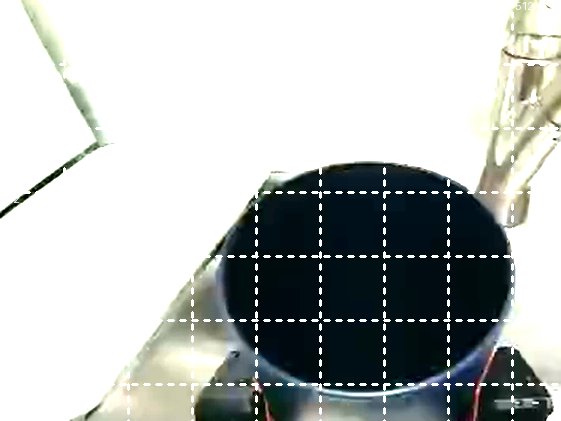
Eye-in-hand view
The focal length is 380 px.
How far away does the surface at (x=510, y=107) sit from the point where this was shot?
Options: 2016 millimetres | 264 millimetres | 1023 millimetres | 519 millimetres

264 millimetres

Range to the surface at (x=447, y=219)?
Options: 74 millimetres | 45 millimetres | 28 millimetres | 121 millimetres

121 millimetres

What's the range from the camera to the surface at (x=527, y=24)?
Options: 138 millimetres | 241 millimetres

241 millimetres

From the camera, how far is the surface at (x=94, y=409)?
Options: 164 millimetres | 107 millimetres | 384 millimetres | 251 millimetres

251 millimetres

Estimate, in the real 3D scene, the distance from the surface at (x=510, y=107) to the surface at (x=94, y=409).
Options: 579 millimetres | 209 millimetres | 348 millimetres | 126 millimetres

348 millimetres

